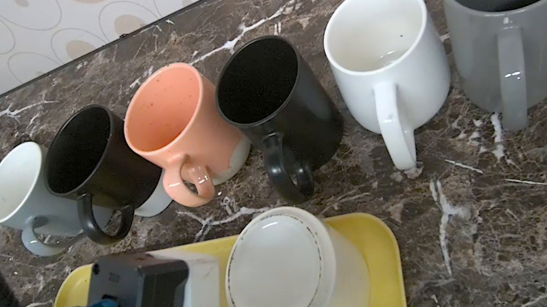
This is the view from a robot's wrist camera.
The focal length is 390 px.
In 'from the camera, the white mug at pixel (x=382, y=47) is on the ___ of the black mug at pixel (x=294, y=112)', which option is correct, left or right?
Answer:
Right
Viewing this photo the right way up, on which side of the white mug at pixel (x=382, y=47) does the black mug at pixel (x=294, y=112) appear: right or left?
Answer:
Left
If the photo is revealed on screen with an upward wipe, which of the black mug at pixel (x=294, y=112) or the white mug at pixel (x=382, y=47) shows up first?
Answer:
The black mug
